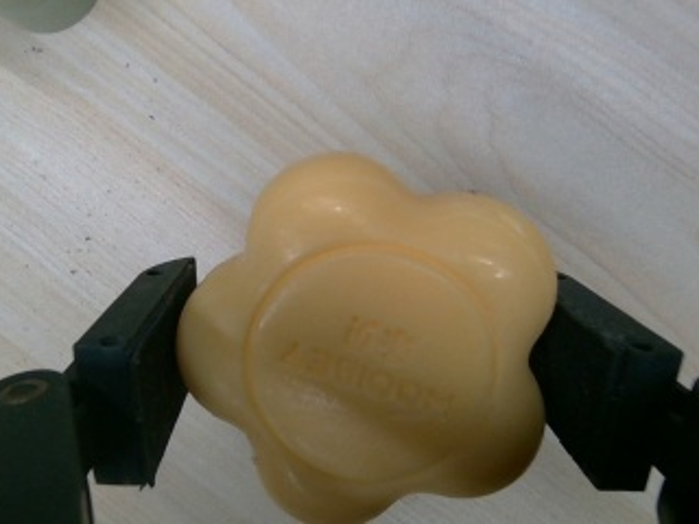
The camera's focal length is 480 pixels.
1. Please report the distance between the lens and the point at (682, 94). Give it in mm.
Roughly 132 mm from the viewpoint.
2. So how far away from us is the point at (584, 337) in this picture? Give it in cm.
It's roughly 7.5 cm from the lens.
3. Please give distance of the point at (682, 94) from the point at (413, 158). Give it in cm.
I'd say 7.1 cm.
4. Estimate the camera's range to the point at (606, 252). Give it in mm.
Maybe 139 mm.
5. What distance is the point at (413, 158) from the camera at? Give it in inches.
Roughly 5.4 in.
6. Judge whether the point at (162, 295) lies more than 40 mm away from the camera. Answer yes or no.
yes
